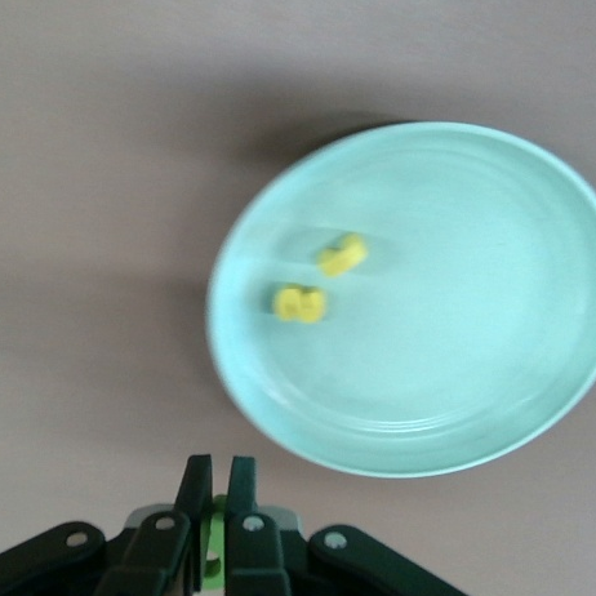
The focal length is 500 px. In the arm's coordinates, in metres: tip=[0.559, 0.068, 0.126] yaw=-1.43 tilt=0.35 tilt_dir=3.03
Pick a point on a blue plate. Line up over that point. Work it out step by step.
Blue plate: pixel (476, 323)
Where the gripper would land: (254, 318)
Gap right in the image: about 0.119 m
Gap up in the image: about -0.001 m
Image right, in the arm's axes = (cos(yaw), sin(yaw)) = (cos(-1.43), sin(-1.43)) = (0.140, -0.990)
Image up, in the arm's axes = (-sin(yaw), cos(yaw)) = (0.990, 0.140)
Move = gap right * image right + gap up * image up = 0.119 * (0.140, -0.990) + (-0.001) * (0.990, 0.140) = (0.016, -0.118) m
New position = tip + move = (0.559, 0.068) + (0.016, -0.118) = (0.575, -0.050) m
Length of the move = sqrt(0.016^2 + (-0.118)^2) = 0.119 m
Lined up before the move (within 0.02 m)? 0.119 >= 0.02, so no
